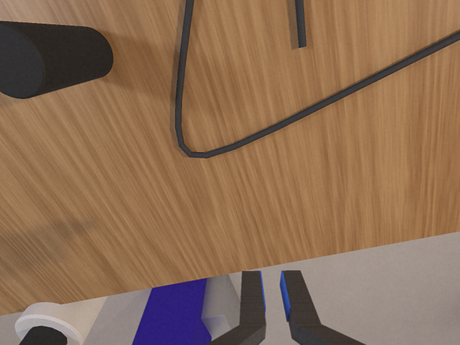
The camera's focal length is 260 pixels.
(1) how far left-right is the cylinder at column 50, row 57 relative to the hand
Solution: 4.4 in left.
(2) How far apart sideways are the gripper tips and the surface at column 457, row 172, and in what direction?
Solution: 7.2 in right.
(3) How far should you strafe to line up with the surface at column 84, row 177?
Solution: 6.3 in left.
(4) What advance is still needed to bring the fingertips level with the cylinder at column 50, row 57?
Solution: 2.4 in.
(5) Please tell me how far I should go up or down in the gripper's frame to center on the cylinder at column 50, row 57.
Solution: 3.5 in up.
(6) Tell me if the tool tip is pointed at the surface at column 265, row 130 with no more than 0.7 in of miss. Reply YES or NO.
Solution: NO.
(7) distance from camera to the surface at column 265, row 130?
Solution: 8.3 in.
